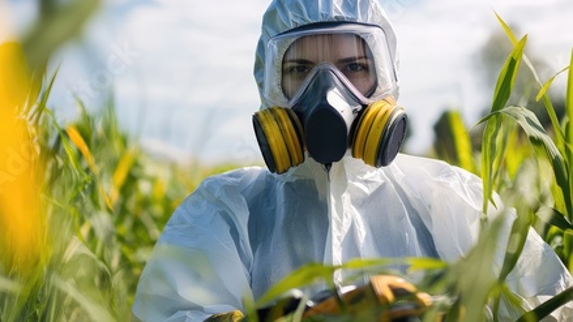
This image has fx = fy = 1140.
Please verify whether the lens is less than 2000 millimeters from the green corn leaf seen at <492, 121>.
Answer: yes
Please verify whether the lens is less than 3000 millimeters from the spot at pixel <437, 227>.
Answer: yes
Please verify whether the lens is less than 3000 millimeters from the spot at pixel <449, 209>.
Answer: yes
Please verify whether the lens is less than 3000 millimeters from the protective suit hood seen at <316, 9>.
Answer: yes
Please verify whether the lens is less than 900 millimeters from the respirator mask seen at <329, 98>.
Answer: no
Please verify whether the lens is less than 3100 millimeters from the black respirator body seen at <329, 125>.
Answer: yes
